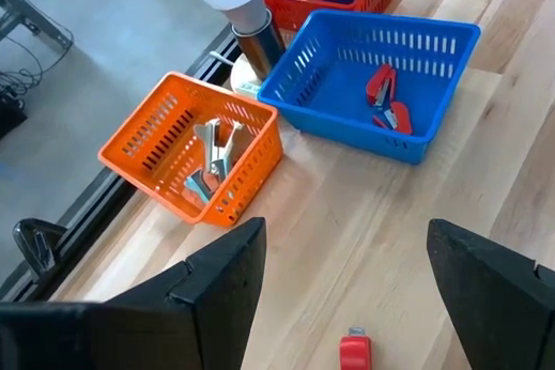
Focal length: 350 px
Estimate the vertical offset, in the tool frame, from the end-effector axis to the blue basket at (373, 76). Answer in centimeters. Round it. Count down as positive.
-4

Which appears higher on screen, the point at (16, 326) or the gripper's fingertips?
the gripper's fingertips

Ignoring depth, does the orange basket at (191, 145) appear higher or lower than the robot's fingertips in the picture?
higher

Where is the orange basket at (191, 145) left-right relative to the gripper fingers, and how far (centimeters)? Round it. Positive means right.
-14

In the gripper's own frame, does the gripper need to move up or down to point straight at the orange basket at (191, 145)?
down

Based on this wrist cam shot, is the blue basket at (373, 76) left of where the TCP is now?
nope

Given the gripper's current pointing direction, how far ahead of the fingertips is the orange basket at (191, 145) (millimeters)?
262

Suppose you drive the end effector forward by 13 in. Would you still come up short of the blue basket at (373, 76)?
nope

